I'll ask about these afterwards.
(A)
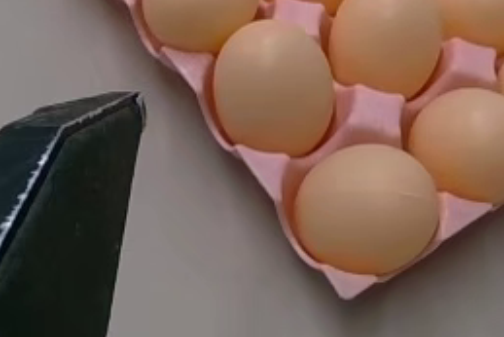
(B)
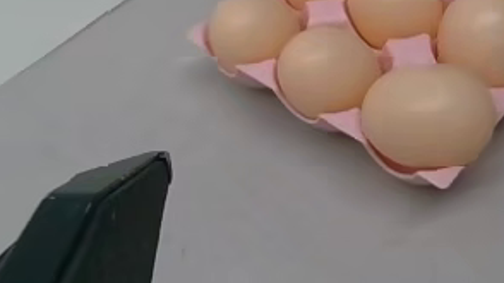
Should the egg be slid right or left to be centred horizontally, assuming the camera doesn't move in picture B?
left
